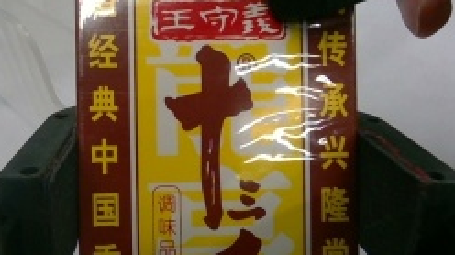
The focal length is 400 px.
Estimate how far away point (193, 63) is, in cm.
8.3
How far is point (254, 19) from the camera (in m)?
0.082
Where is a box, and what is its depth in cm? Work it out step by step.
Position in the image: (217, 88)
Opposite edges: (79, 113), (355, 110)
Size in the image = √((355 - 79)² + (113 - 110)²) = 276 px
Actual size ≈ 5.7 cm
Depth = focal length × actual size / size in the image = 400 × 5.7 / 276 = 8.3 cm
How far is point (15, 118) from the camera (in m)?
0.256
